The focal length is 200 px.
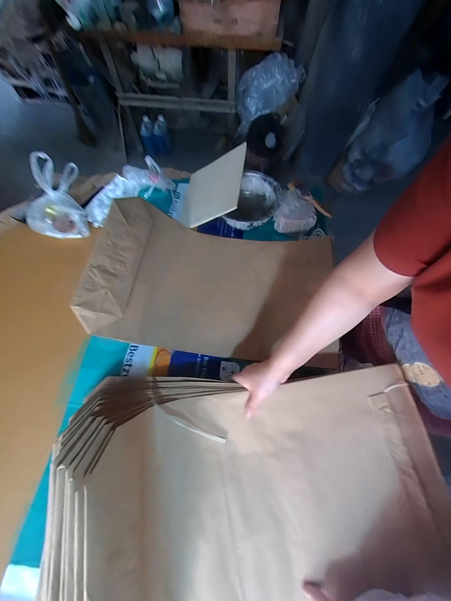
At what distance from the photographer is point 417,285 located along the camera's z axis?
0.740ft

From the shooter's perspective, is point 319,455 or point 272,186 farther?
point 272,186

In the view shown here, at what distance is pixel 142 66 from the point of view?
1473 mm

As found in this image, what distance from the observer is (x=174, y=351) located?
52.9cm

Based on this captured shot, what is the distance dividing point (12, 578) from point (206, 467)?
0.418 m

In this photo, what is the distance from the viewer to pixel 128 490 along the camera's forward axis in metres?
0.302

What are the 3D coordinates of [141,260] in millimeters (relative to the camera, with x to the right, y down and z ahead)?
(-210, -100, 498)

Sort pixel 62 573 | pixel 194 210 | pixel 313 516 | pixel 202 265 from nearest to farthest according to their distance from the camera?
pixel 62 573, pixel 313 516, pixel 202 265, pixel 194 210

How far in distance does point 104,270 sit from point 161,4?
2069 mm

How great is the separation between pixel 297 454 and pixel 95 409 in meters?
0.385

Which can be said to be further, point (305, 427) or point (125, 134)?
point (125, 134)

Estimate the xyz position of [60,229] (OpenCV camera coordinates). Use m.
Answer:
(-0.554, -0.238, 0.666)

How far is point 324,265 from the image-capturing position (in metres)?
0.514

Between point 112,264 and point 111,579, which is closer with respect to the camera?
point 111,579

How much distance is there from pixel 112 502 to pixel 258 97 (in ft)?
8.808

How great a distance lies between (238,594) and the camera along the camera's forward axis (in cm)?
35.1

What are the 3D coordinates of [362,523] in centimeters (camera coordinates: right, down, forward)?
(23.1, 37.5, 33.4)

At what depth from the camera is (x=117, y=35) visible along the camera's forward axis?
1405mm

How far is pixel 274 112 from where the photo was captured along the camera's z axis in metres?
1.722

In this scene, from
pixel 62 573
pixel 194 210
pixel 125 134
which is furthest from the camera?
pixel 125 134

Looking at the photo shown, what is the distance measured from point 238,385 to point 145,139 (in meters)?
2.417

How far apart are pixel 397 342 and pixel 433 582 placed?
35.4cm

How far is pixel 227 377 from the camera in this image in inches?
19.73
